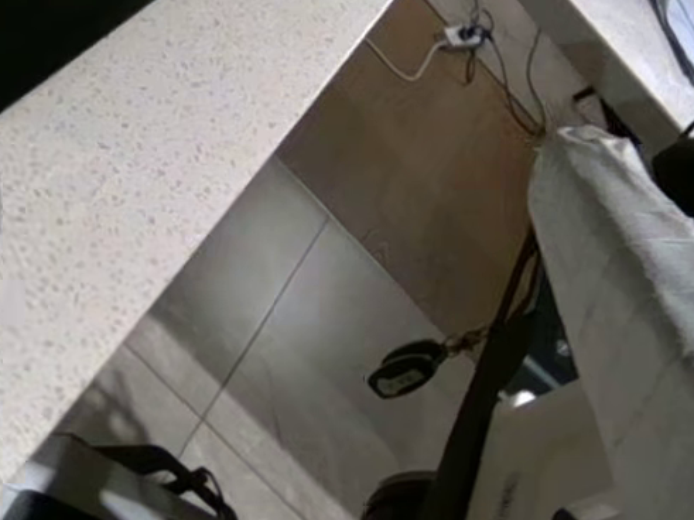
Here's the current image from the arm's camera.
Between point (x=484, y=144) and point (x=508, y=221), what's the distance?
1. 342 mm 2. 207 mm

2

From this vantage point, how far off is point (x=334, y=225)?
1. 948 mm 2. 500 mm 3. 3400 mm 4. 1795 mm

4

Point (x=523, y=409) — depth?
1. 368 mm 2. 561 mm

2

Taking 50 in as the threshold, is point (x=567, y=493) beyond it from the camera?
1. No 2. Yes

1

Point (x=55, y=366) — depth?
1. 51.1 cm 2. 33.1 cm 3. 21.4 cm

2

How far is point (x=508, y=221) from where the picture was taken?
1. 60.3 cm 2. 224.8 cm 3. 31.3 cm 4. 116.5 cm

2

